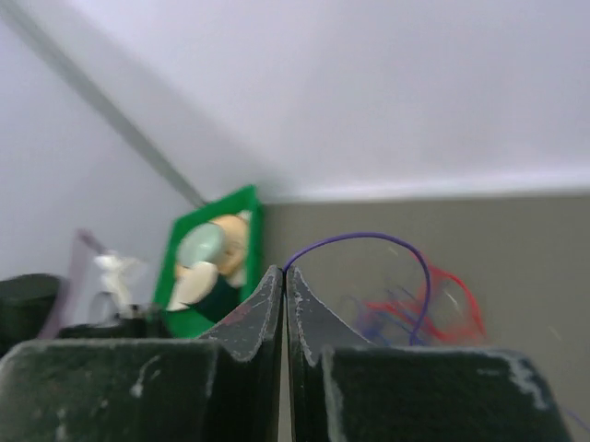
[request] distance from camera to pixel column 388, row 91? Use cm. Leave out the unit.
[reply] 55.5
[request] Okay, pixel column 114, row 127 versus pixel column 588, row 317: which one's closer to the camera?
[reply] pixel column 588, row 317
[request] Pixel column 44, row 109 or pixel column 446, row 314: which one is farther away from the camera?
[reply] pixel column 44, row 109
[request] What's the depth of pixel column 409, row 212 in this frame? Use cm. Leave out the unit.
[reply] 63.6
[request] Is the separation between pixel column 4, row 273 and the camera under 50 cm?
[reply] No
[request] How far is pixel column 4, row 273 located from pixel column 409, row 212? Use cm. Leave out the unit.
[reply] 77.9
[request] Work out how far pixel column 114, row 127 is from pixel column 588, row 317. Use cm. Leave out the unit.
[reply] 95.2
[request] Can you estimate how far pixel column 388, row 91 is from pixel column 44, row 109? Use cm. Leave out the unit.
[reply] 69.6
